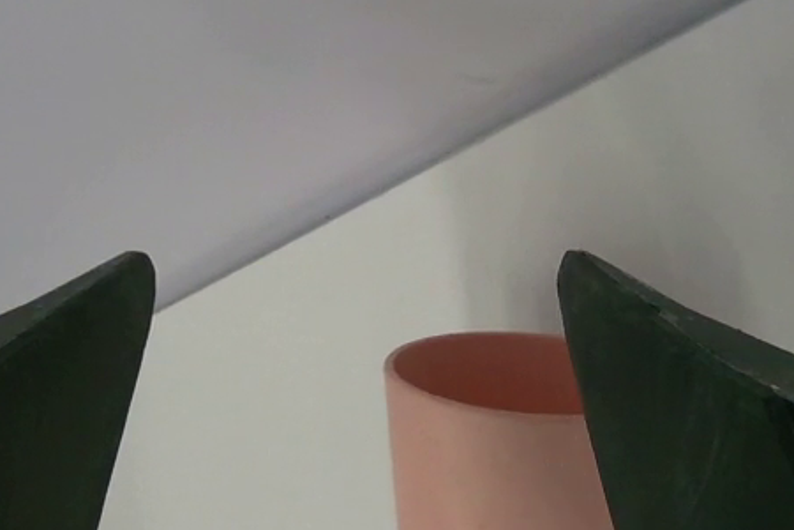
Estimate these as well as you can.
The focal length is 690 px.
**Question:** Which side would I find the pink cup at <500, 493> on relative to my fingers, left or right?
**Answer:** Confirmed: right.

